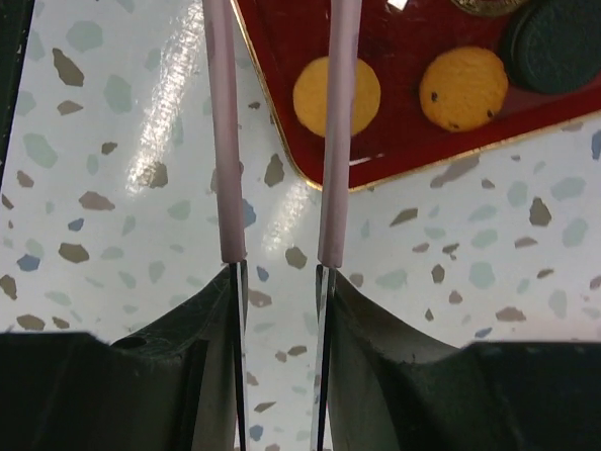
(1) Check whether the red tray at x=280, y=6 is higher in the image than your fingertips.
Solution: Yep.
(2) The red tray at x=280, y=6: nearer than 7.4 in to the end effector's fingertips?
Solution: Yep.
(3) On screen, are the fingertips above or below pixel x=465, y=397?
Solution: Above.
